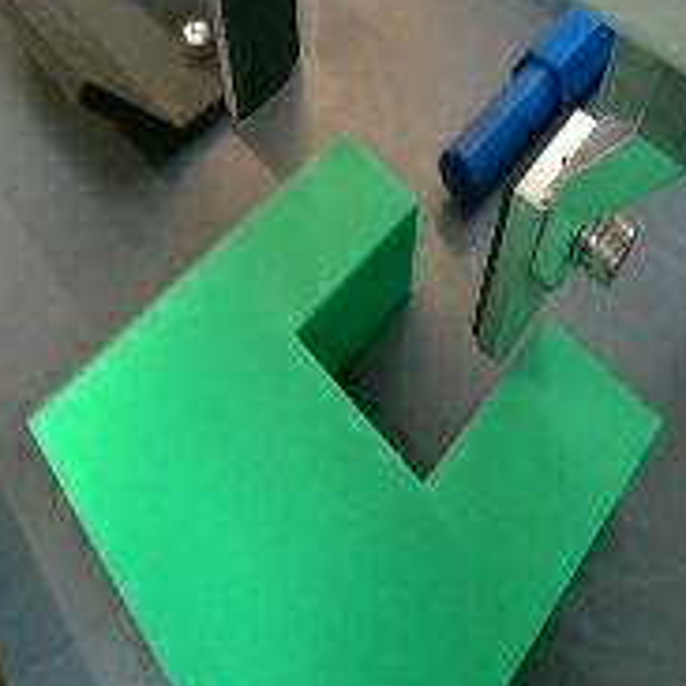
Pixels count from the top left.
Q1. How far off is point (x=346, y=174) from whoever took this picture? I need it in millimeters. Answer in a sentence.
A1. Along the camera's viewing axis, point (x=346, y=174) is 160 millimeters out.

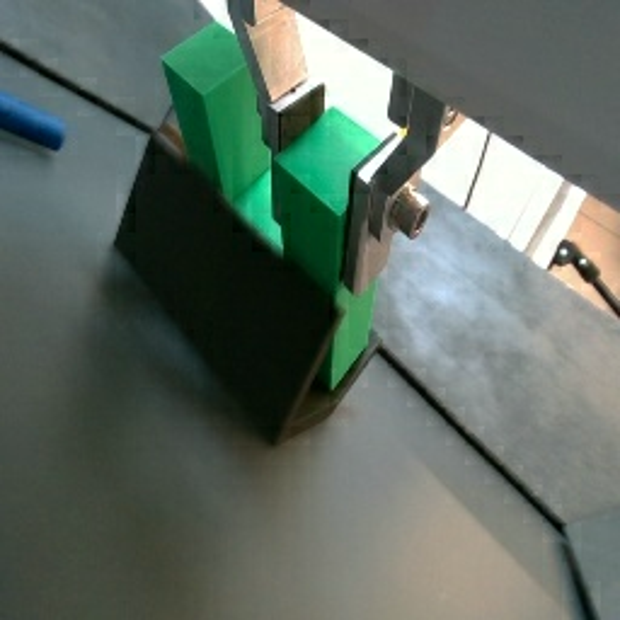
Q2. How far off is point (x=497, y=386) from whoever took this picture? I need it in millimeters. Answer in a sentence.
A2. Along the camera's viewing axis, point (x=497, y=386) is 350 millimeters out.

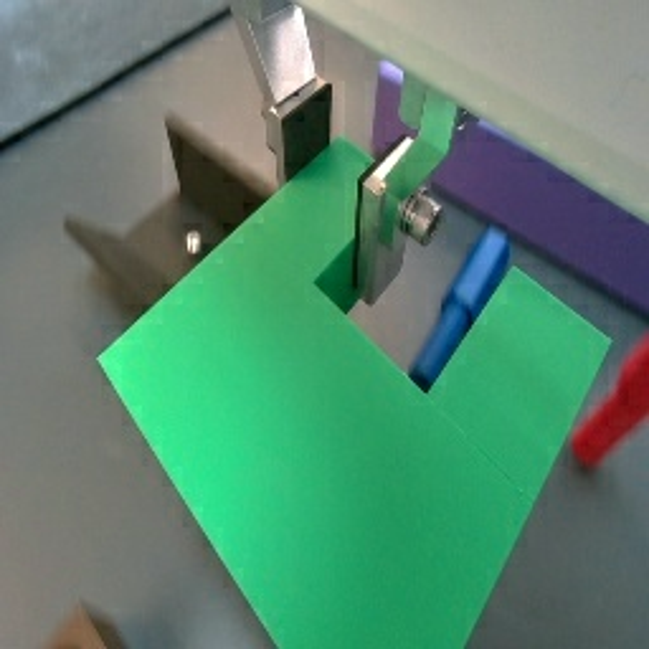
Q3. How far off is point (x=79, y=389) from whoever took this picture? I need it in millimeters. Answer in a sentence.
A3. Along the camera's viewing axis, point (x=79, y=389) is 222 millimeters out.

